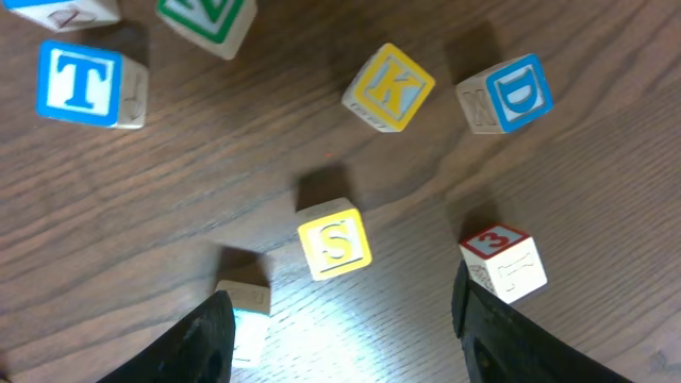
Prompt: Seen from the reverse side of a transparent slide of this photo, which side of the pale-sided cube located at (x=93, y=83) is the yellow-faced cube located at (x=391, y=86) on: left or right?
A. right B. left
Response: B.

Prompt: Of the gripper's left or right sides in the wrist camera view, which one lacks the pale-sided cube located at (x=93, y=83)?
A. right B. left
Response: A.

